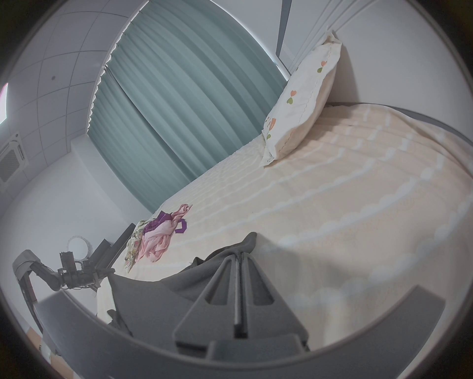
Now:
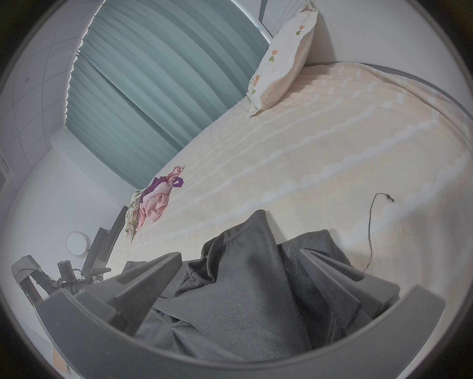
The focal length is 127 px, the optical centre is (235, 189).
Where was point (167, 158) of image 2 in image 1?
[178, 185]
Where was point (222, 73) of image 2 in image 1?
[239, 107]
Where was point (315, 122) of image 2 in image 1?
[340, 196]
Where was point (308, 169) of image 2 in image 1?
[324, 279]
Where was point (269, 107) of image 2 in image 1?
[284, 156]
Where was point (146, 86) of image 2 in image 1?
[166, 113]
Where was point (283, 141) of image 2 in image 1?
[299, 218]
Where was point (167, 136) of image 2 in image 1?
[181, 163]
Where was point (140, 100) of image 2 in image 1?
[159, 126]
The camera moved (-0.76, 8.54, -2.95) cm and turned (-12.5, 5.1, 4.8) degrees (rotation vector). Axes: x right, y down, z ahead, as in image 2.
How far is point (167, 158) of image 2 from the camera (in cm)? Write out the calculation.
Match in image 1: (178, 185)
Lens distortion: too large to triangulate
Depth ≈ 171.8 cm
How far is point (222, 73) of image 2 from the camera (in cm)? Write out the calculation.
Match in image 1: (239, 107)
Lens distortion: too large to triangulate
Depth ≈ 98.5 cm
